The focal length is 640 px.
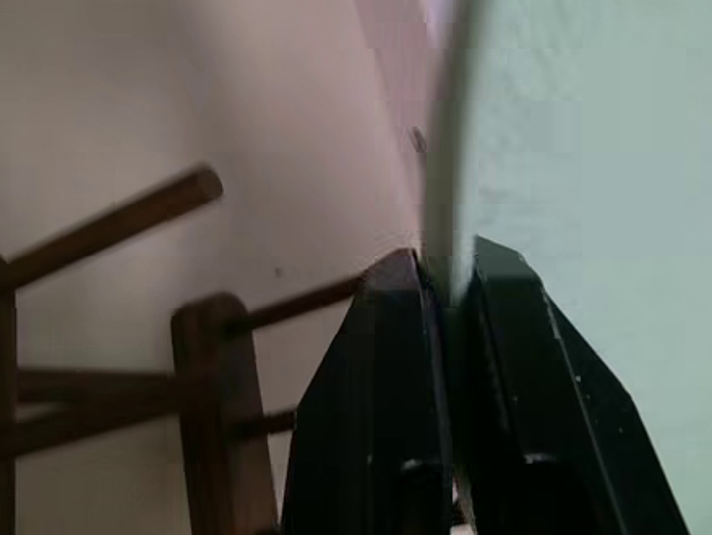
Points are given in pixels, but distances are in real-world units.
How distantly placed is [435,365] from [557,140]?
5.8 cm

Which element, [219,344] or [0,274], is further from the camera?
[219,344]

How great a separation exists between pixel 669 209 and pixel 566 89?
0.038 metres

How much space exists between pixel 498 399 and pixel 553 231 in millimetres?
55

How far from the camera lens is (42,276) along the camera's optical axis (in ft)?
0.461

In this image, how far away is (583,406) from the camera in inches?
2.59

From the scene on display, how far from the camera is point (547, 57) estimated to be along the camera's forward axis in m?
0.105

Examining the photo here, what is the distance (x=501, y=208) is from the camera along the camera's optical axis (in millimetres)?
105

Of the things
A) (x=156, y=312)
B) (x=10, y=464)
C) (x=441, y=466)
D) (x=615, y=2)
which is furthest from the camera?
(x=156, y=312)

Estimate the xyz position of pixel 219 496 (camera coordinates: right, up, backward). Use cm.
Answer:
(-4.5, -7.6, -21.7)

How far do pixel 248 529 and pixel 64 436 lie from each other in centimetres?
10.0

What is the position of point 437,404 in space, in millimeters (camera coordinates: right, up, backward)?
(8, -14, -66)

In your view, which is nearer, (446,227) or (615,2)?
(446,227)

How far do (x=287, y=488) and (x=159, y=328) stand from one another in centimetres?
18.0

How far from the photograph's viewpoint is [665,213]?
0.128 metres

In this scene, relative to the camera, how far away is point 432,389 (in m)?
0.067

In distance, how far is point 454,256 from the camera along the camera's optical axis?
0.078 m

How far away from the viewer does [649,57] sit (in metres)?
0.119

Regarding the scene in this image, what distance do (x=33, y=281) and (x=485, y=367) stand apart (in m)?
0.112

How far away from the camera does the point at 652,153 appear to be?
4.86 inches

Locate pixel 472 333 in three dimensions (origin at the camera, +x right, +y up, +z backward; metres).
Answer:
(0.014, -0.008, -0.075)

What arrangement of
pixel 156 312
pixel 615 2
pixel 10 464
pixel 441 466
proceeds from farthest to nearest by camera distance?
pixel 156 312
pixel 10 464
pixel 615 2
pixel 441 466

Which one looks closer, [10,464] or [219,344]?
[10,464]
